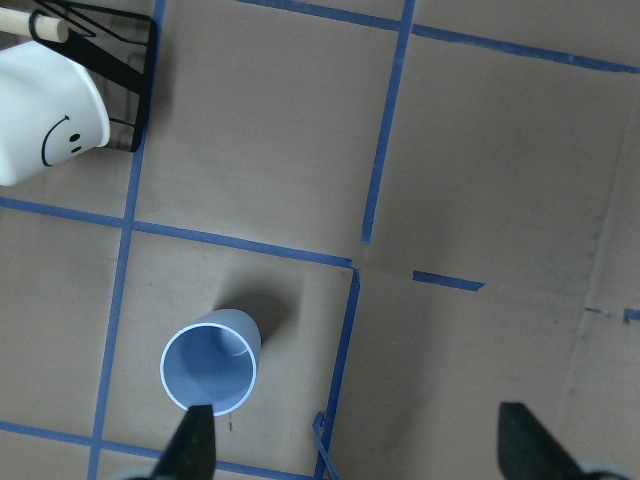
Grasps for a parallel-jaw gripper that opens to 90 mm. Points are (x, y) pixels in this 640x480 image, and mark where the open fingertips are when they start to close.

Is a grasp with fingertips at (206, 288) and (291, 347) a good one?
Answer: No

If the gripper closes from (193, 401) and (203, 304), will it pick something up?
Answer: Yes

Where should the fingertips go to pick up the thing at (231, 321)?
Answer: [[174, 327], [260, 384]]

